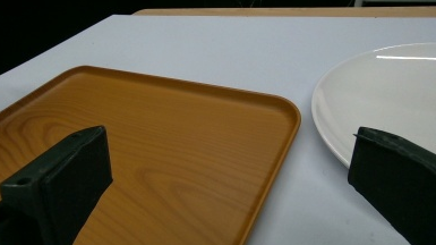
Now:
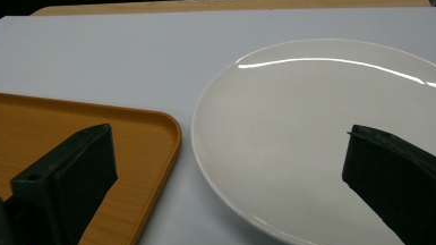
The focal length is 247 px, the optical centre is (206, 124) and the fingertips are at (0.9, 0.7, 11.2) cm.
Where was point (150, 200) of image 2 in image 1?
[272, 168]
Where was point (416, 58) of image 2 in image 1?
out of view
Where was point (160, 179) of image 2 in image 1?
[281, 152]
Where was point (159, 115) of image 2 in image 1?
[274, 98]
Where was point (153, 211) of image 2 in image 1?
[274, 179]
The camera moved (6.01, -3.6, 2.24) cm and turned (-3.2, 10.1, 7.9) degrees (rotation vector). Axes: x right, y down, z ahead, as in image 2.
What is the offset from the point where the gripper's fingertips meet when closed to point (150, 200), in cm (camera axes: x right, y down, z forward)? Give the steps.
Same point in image 1: (272, 168)
Lens distortion: small
Without the rotation = (272, 168) rotated by (3.2, -10.1, -7.9) degrees = (231, 147)
Disparity in x = 231 - 150 = 81 px
Pixels from centre = 231 - 206 = 25 px
Depth = (focal length * move right - pixels from centre * move ahead) / disparity = (247 * 6.01 - 25 * 2.24) / 81 = (1484.47 - 56) / 81 = 1428.47 / 81 = 17.6 cm
Right of the camera = (x - centre x) * depth / focal length = (150 - 206) * 17.6 / 247 = -4.0 cm
Down from the camera = (y - centre y) * depth / focal length = (200 - 124) * 17.6 / 247 = 5.4 cm
Offset = (right, down, depth) - fingertips = (-4.0, 5.4, 17.6) - (0.9, 0.7, 11.2) = (-4.9, 4.7, 6.4) cm
Is that point where the fingertips would close? no
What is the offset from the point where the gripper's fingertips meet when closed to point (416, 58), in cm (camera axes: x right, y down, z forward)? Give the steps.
Same point in image 1: out of view, so can't triangulate
Depth by eye ~ 21.4 cm
Right of the camera = (x - centre x) * depth / focal length = (416 - 206) * 21.4 / 247 = 18.2 cm
Down from the camera = (y - centre y) * depth / focal length = (58 - 124) * 21.4 / 247 = -5.7 cm
Offset = (right, down, depth) - fingertips = (18.2, -5.7, 21.4) - (0.9, 0.7, 11.2) = (17.3, -6.4, 10.2) cm
Is that point where the fingertips would close? no
